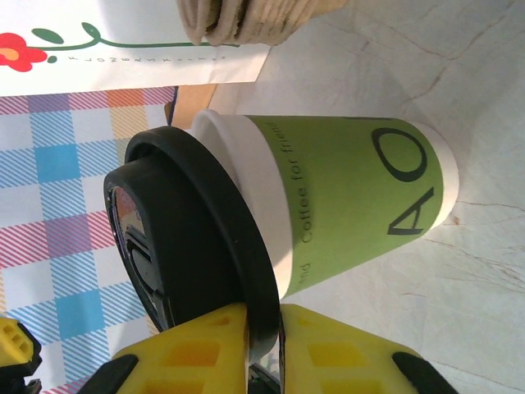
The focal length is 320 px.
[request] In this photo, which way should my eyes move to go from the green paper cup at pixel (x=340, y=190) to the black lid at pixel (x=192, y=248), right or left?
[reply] Left
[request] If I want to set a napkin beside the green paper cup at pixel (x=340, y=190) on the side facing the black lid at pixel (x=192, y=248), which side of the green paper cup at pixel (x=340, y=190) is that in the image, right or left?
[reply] Left
